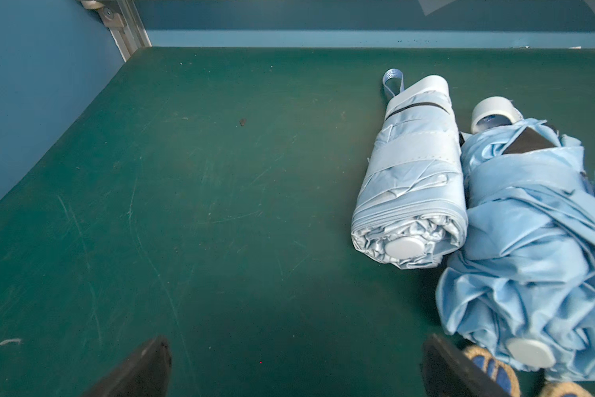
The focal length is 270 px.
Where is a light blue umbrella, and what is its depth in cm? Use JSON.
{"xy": [554, 288], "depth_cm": 10.7}
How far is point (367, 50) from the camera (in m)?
0.34
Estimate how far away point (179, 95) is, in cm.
29.8
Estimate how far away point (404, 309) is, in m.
0.16
